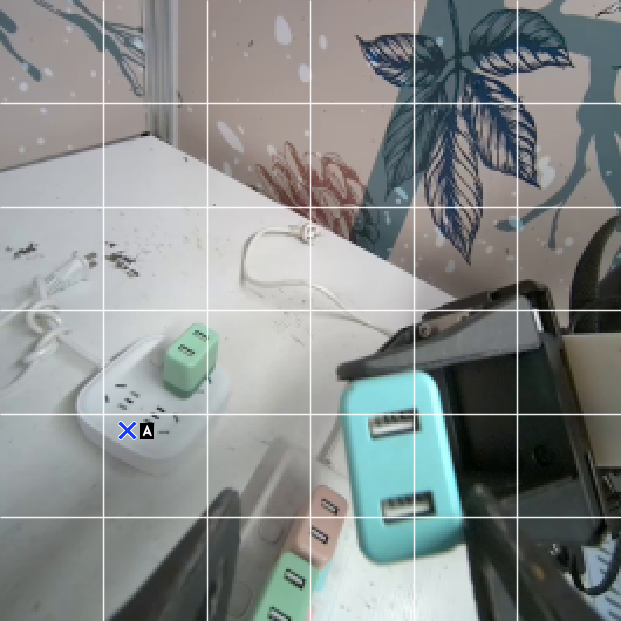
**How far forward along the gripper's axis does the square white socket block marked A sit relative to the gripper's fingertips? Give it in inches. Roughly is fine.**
6 inches

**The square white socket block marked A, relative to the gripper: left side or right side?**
left

